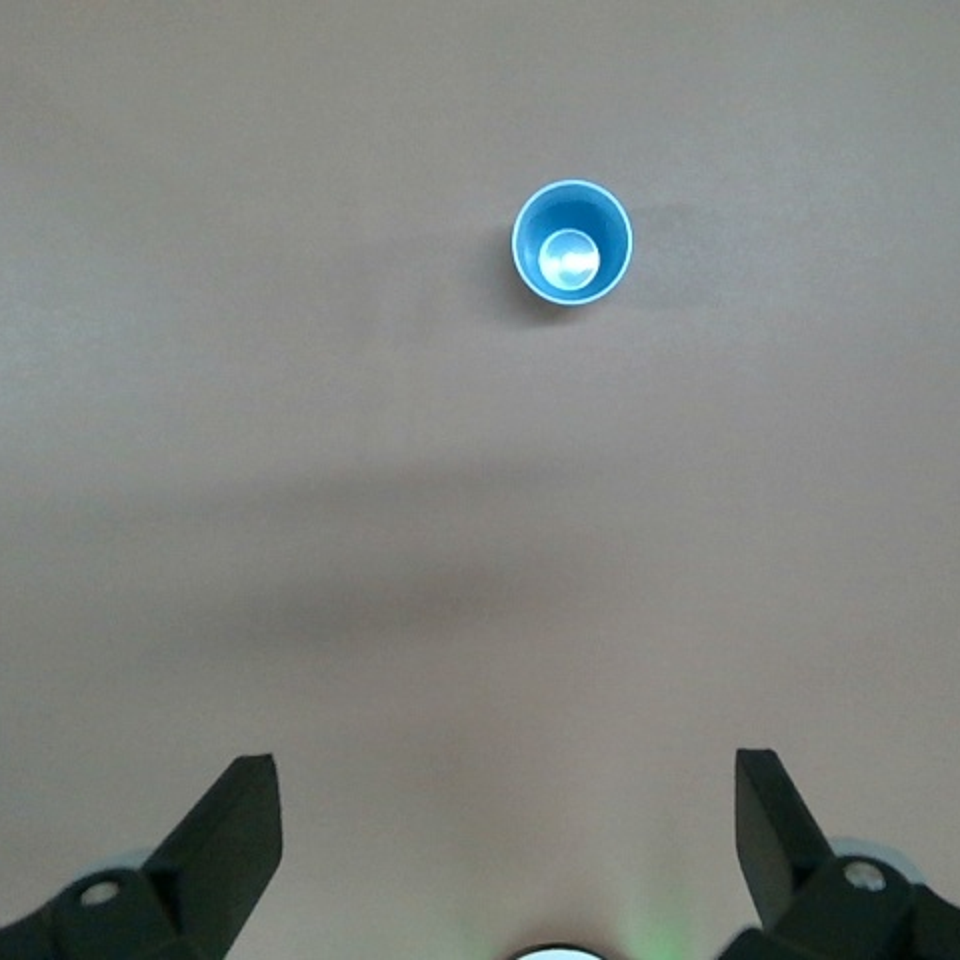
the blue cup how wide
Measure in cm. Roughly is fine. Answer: Around 9 cm.
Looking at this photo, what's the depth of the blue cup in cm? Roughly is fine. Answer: Around 60 cm.
